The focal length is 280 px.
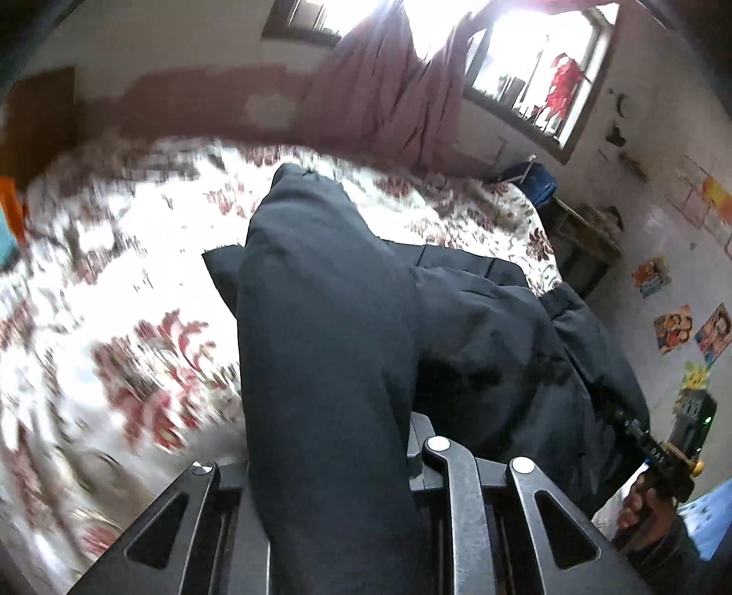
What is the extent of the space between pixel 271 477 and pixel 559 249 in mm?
2304

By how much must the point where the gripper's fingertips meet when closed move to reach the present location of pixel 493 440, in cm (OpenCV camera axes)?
(7.2, 3.3, 0.2)

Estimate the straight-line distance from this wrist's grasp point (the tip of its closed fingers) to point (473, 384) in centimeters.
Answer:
6.1

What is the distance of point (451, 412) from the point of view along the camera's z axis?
0.441ft

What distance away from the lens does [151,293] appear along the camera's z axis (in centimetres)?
26.3

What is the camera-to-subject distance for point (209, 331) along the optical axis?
27.0 cm

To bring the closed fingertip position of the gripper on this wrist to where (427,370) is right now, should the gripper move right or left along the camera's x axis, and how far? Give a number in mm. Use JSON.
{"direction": "right", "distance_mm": 33}

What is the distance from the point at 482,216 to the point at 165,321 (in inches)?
45.27

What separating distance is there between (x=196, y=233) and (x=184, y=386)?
0.256 metres

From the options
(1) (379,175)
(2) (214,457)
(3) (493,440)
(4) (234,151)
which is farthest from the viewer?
(1) (379,175)

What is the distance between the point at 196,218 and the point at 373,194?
536 millimetres

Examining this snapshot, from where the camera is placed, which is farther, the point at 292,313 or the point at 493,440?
the point at 493,440

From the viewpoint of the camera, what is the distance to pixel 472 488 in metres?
0.060

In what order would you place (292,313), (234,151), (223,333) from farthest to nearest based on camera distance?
(234,151), (223,333), (292,313)

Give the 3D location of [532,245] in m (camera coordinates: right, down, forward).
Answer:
(0.679, -0.283, 0.950)

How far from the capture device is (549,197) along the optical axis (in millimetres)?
1014

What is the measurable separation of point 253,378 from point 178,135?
123.4 centimetres

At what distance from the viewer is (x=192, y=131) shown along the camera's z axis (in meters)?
0.782

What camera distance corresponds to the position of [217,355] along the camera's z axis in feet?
0.838

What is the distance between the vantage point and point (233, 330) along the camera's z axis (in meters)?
0.286

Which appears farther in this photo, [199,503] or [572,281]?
[572,281]

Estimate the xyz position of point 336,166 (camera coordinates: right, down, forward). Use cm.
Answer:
(-8.0, -46.6, 78.8)

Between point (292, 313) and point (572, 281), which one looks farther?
point (572, 281)

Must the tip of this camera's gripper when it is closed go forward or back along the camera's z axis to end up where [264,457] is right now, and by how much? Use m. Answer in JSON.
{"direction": "back", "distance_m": 0.066}

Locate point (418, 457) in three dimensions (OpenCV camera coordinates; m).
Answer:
(0.017, 0.042, 0.075)

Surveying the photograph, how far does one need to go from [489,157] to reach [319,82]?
0.889 m

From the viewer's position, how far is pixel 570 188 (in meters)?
1.328
